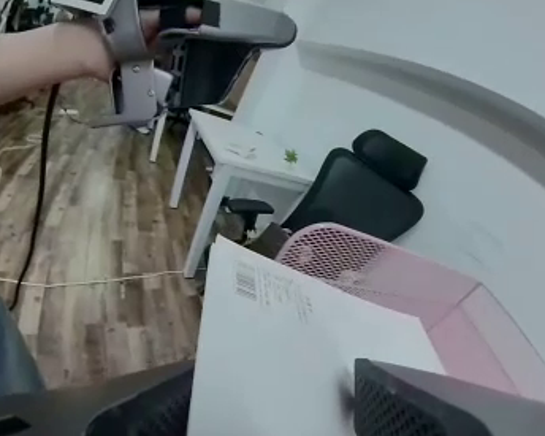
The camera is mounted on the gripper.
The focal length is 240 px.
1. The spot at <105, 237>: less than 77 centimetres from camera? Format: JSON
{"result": false}
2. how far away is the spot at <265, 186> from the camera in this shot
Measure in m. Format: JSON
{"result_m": 1.81}
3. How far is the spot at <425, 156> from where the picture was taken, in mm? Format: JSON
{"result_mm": 931}
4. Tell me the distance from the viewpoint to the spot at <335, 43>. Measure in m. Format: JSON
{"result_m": 1.27}
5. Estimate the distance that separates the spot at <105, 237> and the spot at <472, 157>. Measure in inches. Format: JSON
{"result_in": 77}
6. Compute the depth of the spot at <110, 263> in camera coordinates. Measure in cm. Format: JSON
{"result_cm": 121}
